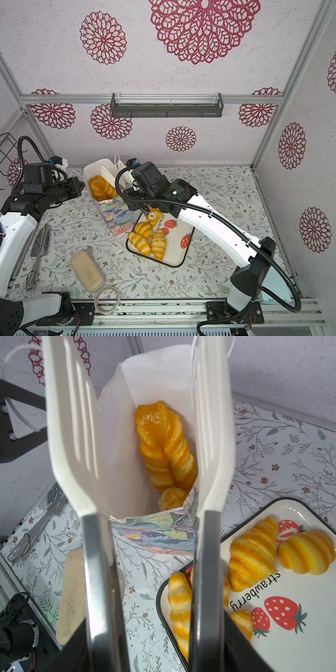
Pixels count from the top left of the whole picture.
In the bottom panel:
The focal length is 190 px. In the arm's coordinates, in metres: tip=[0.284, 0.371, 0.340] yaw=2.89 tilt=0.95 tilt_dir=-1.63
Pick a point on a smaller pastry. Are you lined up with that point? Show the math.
Smaller pastry: at (172, 498)
Spot straight below the gripper: (199, 599)
Error right in the picture: about -0.031 m
Error up in the picture: about 0.175 m
Picture right, in the arm's axes = (cos(yaw), sin(yaw)) = (cos(2.89), sin(2.89)) = (-0.969, 0.249)
Picture up, in the arm's axes = (-sin(yaw), cos(yaw)) = (-0.249, -0.969)
Move = error right * picture right + error up * picture up = -0.031 * (-0.969, 0.249) + 0.175 * (-0.249, -0.969) = (-0.014, -0.177) m
Target = tip + move = (0.284, 0.371) + (-0.014, -0.177) = (0.270, 0.194) m
Length of the move = sqrt((-0.014)^2 + (-0.177)^2) = 0.178 m
Lined up (within 0.02 m)? 0.178 >= 0.02, so no
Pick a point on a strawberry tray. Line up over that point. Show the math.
Strawberry tray: at (327, 621)
Spot straight below the gripper: (199, 599)
Error right in the picture: about 0.207 m
Error up in the picture: about -0.033 m
Picture right, in the arm's axes = (cos(yaw), sin(yaw)) = (cos(2.89), sin(2.89)) = (-0.969, 0.249)
Picture up, in the arm's axes = (-sin(yaw), cos(yaw)) = (-0.249, -0.969)
Move = error right * picture right + error up * picture up = 0.207 * (-0.969, 0.249) + (-0.033) * (-0.249, -0.969) = (-0.192, 0.084) m
Target = tip + move = (0.284, 0.371) + (-0.192, 0.084) = (0.092, 0.455) m
Length of the move = sqrt((-0.192)^2 + 0.084^2) = 0.210 m
Already lined up (within 0.02 m)? 0.210 >= 0.02, so no
